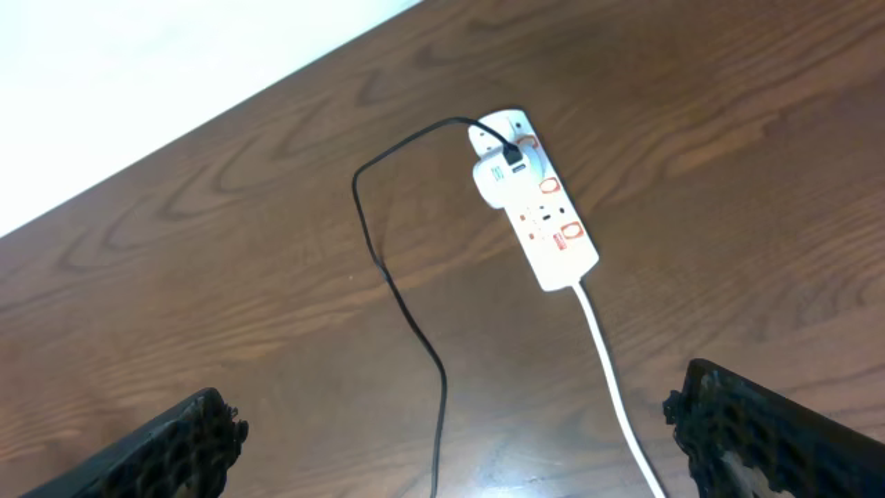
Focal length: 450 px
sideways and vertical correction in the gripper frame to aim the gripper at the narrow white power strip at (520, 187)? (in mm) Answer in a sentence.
The in-plane displacement from the gripper axis to the narrow white power strip at (520, 187) amounts to 81mm right and 64mm down.
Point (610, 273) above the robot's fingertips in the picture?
Yes.
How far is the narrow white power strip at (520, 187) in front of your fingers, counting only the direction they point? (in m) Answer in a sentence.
Projected onto the approach axis, the distance from the fingertips to the narrow white power strip at (520, 187) comes to 0.371m.
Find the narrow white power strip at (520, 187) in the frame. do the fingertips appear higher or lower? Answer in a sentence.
The fingertips are lower in the frame.
